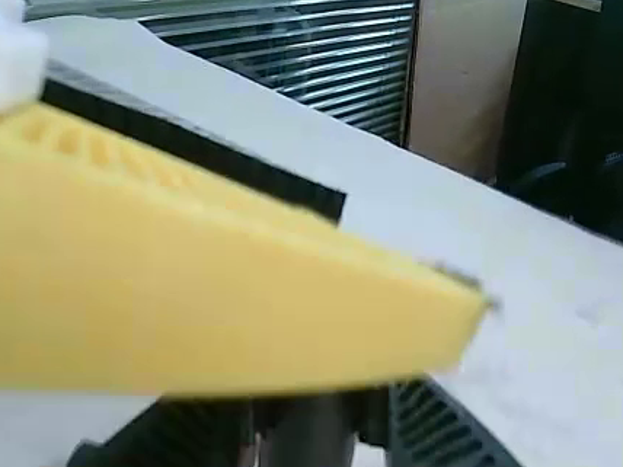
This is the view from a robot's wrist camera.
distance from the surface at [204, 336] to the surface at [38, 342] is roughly 18 mm
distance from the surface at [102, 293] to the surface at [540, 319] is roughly 326 mm
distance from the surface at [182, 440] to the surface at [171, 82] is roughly 518 mm
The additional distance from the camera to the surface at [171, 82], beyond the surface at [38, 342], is 516 mm.
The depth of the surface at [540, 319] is 356 mm.
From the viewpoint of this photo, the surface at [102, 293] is 68 mm away.
